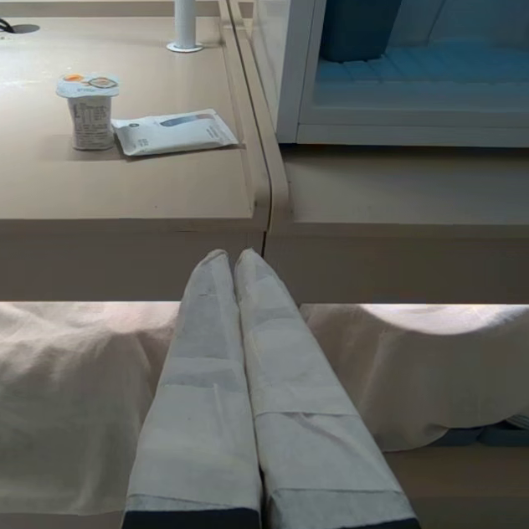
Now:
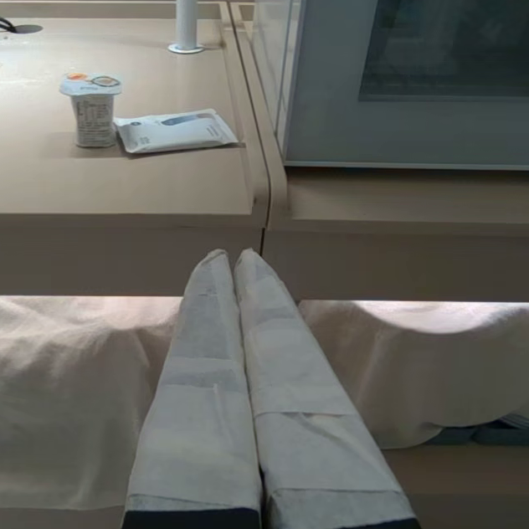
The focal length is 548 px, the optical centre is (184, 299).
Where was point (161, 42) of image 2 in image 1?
[160, 40]
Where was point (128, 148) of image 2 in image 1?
[126, 151]
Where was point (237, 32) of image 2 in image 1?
[236, 30]
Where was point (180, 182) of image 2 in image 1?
[179, 185]
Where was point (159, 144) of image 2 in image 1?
[158, 146]
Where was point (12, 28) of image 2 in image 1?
[10, 27]
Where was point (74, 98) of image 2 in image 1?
[71, 100]
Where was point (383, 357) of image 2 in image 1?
[387, 359]
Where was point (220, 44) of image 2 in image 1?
[219, 42]
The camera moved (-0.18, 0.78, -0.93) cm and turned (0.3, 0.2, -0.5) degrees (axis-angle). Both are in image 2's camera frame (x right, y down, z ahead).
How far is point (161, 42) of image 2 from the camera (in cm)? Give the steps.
Match in image 1: (160, 40)
Lens distortion: small
With the camera's turn undone = (160, 40) rotated by (-0.3, -0.2, 0.5) degrees = (160, 43)
Disparity in x = 160 - 161 = -1 px, too small to triangulate
Estimated depth: about 87.9 cm
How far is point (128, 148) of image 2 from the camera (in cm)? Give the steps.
Match in image 1: (126, 151)
Lens distortion: small
With the camera's turn undone = (126, 151) rotated by (-0.3, -0.2, 0.5) degrees = (125, 154)
Disparity in y = 154 - 148 = 6 px, too small to triangulate
Estimated depth: about 56.0 cm
